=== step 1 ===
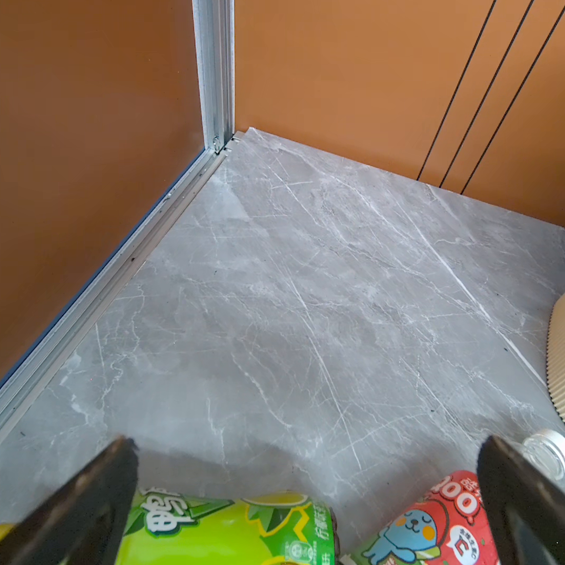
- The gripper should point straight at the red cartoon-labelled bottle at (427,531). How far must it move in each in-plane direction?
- 7.8 centimetres to the right / 16.1 centimetres down
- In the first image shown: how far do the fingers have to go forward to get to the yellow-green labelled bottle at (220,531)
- 5.7 centimetres
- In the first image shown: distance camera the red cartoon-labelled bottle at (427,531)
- 22.7 centimetres
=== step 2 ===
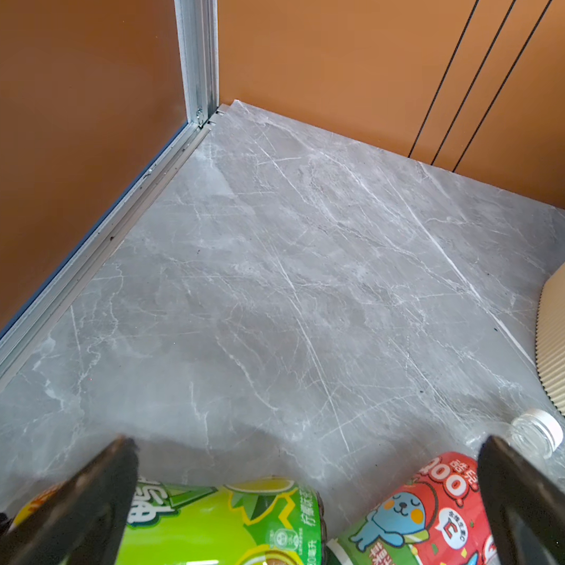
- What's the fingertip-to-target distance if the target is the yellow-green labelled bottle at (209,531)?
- 14.6 centimetres
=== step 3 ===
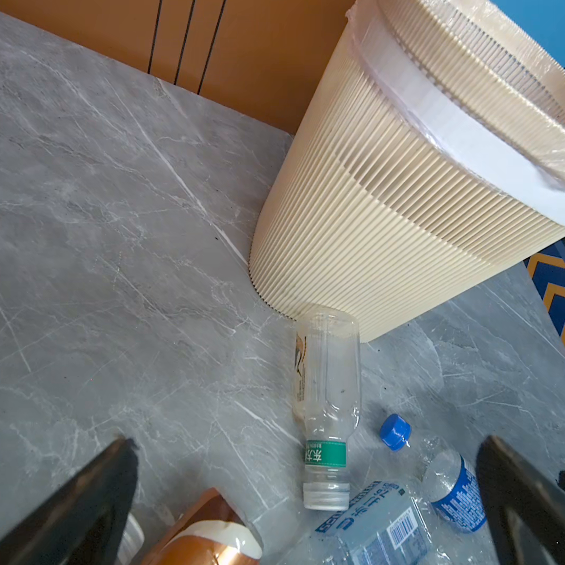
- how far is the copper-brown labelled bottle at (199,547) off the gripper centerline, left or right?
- 6.6 centimetres to the left
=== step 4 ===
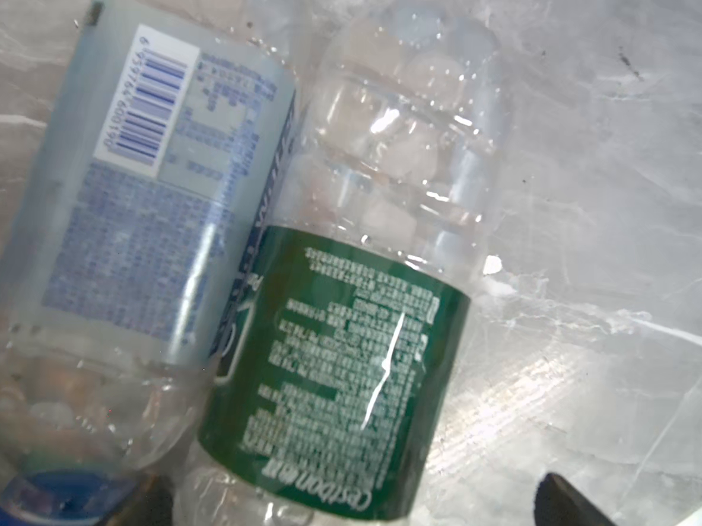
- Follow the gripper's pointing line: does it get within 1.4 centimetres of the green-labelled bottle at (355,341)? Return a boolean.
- false
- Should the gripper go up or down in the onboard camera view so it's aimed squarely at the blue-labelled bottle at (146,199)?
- up
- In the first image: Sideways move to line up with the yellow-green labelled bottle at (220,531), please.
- 5.0 centimetres to the left
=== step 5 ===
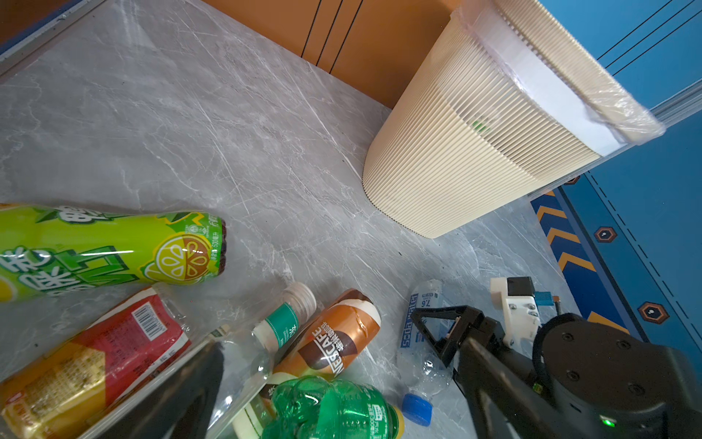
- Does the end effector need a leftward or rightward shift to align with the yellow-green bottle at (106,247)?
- left
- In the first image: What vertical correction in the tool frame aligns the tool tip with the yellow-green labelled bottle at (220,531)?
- 13.9 centimetres down
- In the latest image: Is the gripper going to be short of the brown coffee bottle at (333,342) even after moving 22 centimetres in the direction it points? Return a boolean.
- false
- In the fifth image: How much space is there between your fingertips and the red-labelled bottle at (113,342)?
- 17.9 centimetres
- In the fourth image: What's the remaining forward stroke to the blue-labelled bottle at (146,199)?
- 3.1 centimetres
